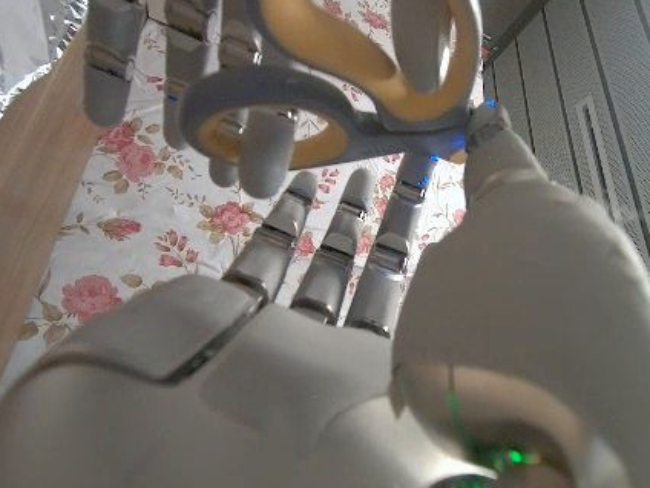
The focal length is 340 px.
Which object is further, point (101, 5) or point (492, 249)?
point (101, 5)

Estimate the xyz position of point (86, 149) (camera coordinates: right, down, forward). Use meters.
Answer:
(-0.334, -0.127, 0.585)

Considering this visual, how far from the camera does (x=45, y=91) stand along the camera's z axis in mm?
445

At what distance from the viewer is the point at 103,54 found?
0.530ft

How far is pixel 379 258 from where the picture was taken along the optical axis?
0.451ft

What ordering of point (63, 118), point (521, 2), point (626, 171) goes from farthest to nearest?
point (521, 2)
point (626, 171)
point (63, 118)

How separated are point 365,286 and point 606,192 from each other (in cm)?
153.3

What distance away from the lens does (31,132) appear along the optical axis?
436 millimetres

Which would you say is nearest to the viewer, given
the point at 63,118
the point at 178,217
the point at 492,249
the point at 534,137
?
the point at 492,249

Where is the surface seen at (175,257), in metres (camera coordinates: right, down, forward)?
(-0.224, 0.019, 0.599)

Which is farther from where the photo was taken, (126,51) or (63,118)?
(63,118)

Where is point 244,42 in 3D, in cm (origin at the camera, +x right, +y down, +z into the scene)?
(-3.1, -7.7, 15.2)

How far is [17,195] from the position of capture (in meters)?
0.439

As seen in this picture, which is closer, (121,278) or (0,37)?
(0,37)

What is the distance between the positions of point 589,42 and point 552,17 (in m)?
0.319

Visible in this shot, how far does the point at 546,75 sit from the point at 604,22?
29.8cm

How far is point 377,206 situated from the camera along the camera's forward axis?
754mm

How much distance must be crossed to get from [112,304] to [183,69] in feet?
1.572

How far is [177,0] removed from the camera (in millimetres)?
153

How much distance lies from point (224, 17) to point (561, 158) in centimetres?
168.2

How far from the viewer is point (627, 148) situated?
43.91 inches

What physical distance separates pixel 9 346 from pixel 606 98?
1.847 meters

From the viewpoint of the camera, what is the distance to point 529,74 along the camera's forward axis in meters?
1.632
